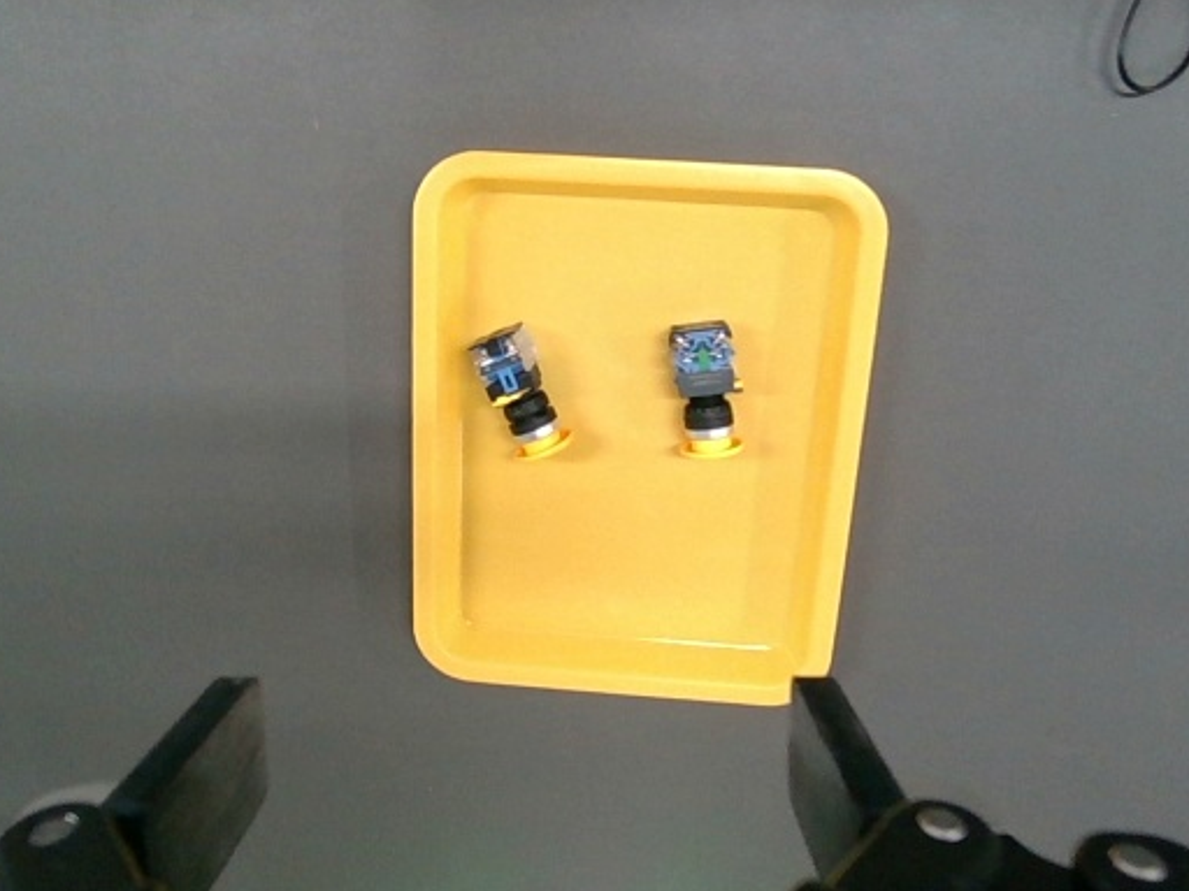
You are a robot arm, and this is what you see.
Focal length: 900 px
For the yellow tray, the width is 26 centimeters.
